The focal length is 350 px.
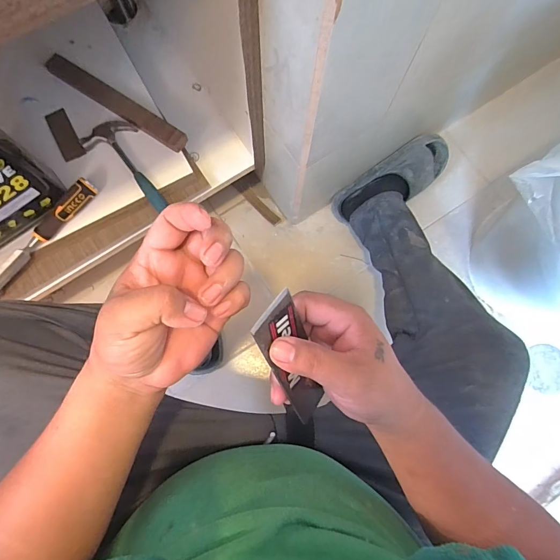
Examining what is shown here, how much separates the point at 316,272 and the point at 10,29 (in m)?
0.631

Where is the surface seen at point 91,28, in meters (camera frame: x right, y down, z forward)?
(-0.396, -0.527, 0.740)

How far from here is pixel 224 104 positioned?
745 mm

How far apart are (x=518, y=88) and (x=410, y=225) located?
1.756 ft

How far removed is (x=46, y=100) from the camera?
2.309 feet

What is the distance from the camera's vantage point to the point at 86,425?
25.0 centimetres

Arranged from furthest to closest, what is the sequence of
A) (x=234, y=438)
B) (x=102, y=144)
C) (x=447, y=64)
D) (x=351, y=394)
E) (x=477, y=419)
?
(x=102, y=144) → (x=447, y=64) → (x=477, y=419) → (x=234, y=438) → (x=351, y=394)

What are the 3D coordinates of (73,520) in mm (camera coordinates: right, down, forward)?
(-152, 177, 259)

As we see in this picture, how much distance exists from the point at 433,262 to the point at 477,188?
1.253 feet

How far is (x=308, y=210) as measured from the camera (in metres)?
0.818

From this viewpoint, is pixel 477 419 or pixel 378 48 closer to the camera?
pixel 378 48

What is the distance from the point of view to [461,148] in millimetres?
905

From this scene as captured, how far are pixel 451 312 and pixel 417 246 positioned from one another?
16.1 cm

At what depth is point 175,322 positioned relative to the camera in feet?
0.727

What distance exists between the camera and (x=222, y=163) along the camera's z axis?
0.741 metres

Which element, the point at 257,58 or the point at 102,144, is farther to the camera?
the point at 102,144

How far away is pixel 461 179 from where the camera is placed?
0.887m

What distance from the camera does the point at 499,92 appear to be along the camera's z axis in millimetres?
888

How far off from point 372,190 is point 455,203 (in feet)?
0.842

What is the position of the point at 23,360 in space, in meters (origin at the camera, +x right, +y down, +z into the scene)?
(-0.263, 0.083, 0.362)

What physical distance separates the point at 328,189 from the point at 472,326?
1.329 ft

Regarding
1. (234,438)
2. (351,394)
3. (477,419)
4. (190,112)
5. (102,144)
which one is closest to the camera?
(351,394)

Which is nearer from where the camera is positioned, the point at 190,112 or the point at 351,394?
the point at 351,394
